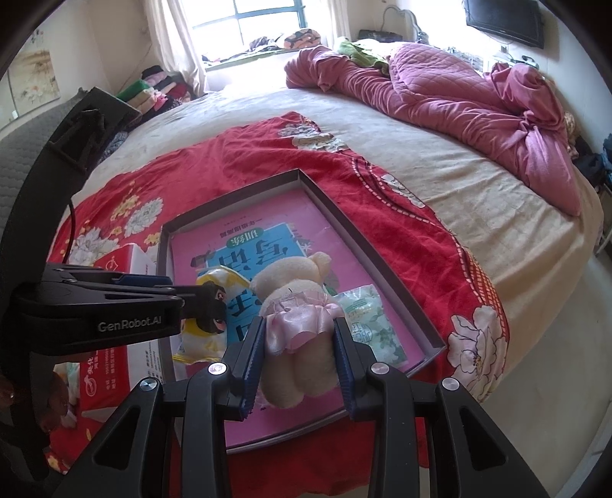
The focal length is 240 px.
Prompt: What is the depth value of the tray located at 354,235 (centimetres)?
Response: 24.9 centimetres

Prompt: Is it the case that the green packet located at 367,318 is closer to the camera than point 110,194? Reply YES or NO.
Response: YES

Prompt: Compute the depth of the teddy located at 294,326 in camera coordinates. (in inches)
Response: 4.2 inches

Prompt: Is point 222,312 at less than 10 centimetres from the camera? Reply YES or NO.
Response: NO

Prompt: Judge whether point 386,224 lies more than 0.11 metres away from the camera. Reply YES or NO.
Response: YES

